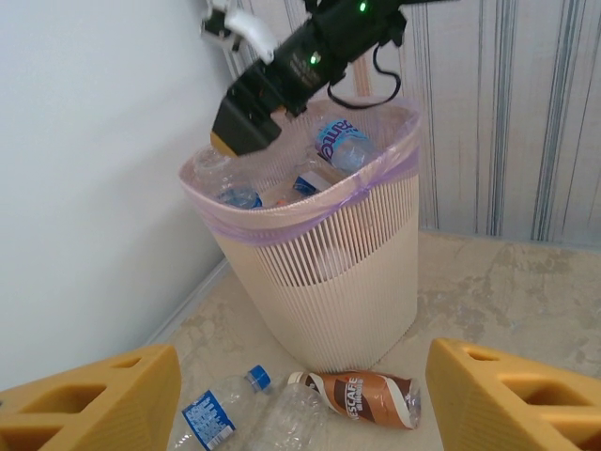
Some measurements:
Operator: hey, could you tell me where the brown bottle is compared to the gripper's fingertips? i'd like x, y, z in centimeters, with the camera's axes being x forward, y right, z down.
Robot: (31.0, 9.2, 16.0)
